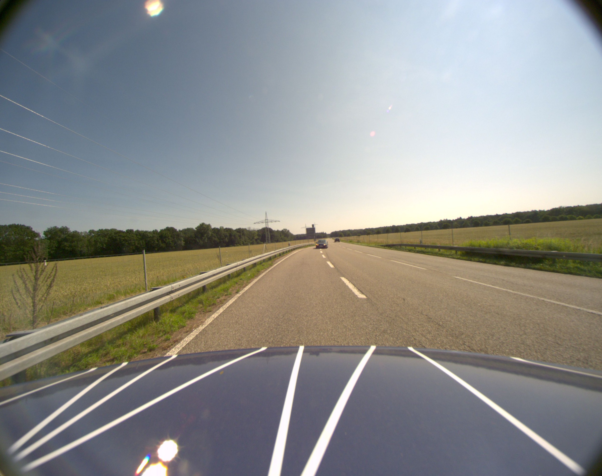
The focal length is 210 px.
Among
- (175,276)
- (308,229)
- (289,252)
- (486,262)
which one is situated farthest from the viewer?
(308,229)

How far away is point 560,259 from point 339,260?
10.4 m

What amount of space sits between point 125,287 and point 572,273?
21.3m

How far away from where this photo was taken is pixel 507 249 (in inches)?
451

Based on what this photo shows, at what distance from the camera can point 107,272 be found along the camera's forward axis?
24.9 metres

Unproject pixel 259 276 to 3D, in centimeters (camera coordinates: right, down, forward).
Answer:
(-197, 164, 971)

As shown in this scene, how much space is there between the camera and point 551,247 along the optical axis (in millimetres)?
10135

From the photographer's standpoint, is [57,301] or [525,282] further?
[57,301]

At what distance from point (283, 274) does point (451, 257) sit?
12.0 m

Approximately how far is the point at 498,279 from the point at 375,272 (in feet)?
14.5

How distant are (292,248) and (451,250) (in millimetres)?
18701

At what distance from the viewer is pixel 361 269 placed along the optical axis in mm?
11012

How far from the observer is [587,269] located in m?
8.05

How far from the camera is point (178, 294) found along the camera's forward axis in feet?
14.2

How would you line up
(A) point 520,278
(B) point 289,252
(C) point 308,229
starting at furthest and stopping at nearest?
(C) point 308,229
(B) point 289,252
(A) point 520,278

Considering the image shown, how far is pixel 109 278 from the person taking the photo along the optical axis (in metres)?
18.8

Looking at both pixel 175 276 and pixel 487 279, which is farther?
pixel 175 276

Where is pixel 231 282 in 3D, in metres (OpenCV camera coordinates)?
(-2.73, 1.64, 8.18)

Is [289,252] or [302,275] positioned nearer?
[302,275]

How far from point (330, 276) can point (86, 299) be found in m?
12.4

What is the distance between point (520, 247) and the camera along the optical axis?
1083 centimetres

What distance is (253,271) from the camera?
10973 millimetres

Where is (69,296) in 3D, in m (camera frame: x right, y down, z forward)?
(-11.30, 2.72, 10.25)
